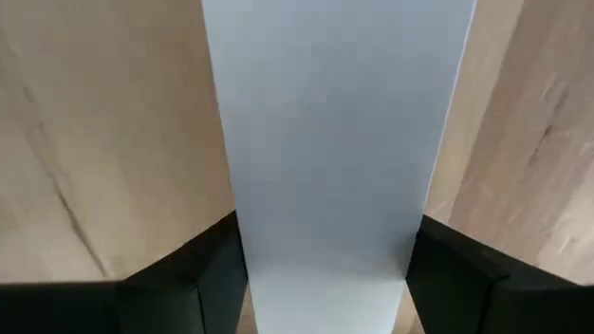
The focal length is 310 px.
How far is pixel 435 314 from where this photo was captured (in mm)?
78

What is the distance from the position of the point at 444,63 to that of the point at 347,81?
2.0cm

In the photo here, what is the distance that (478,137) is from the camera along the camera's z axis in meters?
0.113

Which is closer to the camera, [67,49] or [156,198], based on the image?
[67,49]

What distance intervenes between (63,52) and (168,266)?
0.100 meters

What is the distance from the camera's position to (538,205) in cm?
12.6

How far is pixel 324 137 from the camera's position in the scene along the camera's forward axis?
71mm

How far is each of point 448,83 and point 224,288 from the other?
6.8 centimetres

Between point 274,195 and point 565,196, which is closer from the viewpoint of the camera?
point 274,195

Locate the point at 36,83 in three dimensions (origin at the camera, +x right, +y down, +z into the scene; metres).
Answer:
(-0.103, -0.033, 0.120)

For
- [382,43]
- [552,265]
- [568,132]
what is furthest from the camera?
[552,265]

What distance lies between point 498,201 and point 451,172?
2.6 cm

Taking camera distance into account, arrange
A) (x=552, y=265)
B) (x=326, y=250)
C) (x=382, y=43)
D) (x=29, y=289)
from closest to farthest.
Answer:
(x=29, y=289) < (x=382, y=43) < (x=326, y=250) < (x=552, y=265)

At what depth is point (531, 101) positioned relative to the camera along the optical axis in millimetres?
104

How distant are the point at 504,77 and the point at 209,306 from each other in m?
0.111

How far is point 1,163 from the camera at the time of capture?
0.475 feet

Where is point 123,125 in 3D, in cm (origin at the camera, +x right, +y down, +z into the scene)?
(-7.2, -1.7, 12.6)

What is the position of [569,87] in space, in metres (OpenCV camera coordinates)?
(0.090, -0.026, 0.101)

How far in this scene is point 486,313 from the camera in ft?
0.199

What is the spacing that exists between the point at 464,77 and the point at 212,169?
0.103 metres

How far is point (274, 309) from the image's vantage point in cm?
10.2

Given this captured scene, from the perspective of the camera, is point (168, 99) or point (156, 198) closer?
point (168, 99)

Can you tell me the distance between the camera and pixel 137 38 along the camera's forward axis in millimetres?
107
